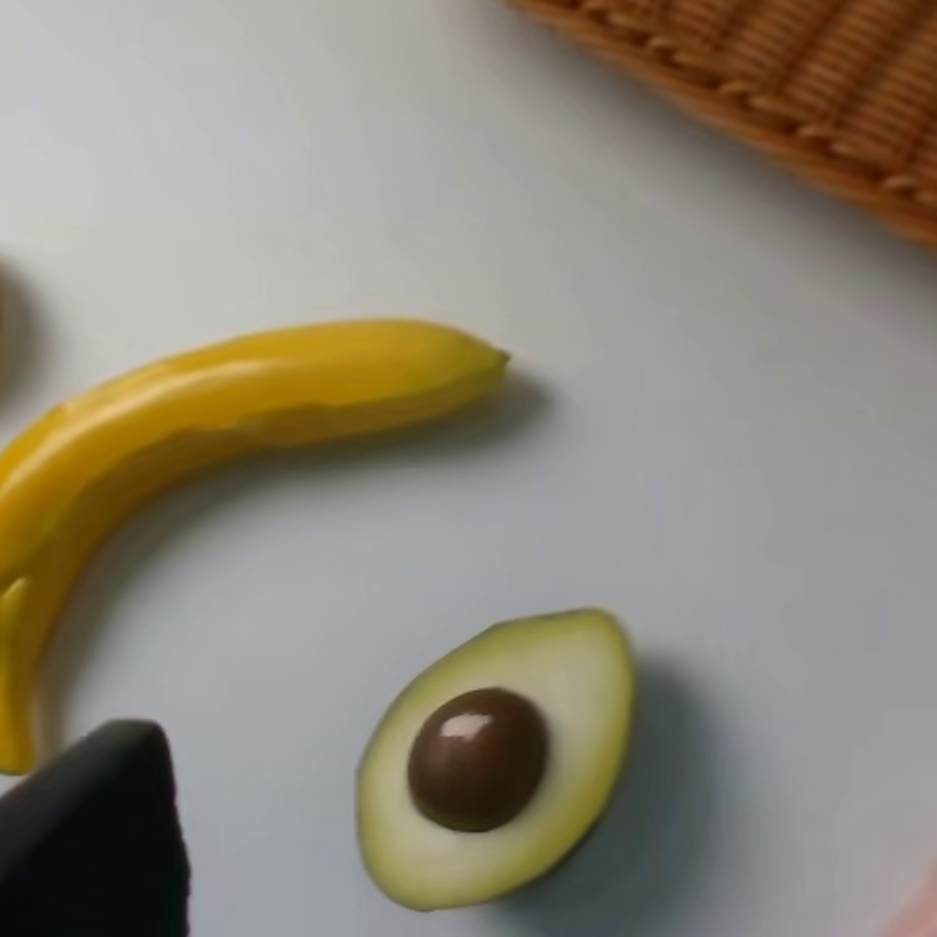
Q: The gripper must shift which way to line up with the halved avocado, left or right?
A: Left
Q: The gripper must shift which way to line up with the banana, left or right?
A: Left
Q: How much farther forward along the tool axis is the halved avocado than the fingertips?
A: 6.6 inches
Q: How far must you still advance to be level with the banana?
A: 9.2 inches
